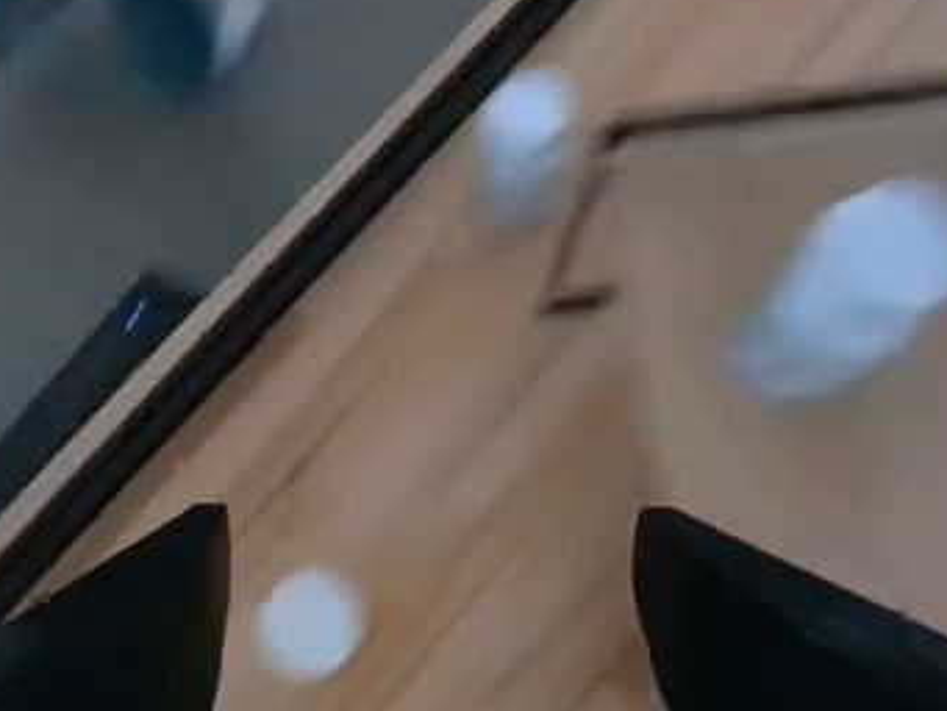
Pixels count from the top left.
From the jaws, how far left or right is the white cap seen at x=315, y=617? Measure in cm. No need to be exact. Don't use digits.
left by three centimetres
For the fingers to point straight at the white bottle seen at x=523, y=129, how much horizontal and vertical travel is needed? Measure in cm. No need to be exact. Don't use digits.
right by six centimetres / up by three centimetres
how far is the white bottle seen at x=523, y=129 in front of gripper along the direction its pointing
Measure in cm. No need to be exact. Don't use digits.
thirty-six centimetres
Along the approach axis, how far is the white cap seen at x=315, y=617 ahead of the jaws? Measure in cm. No need to be exact. Don't use digits.
twenty-four centimetres
How much do I need to move up or down, in my own frame, to center the gripper on the white cap seen at x=315, y=617? Measure in cm. No need to be exact. Don't use digits.
down by seventeen centimetres
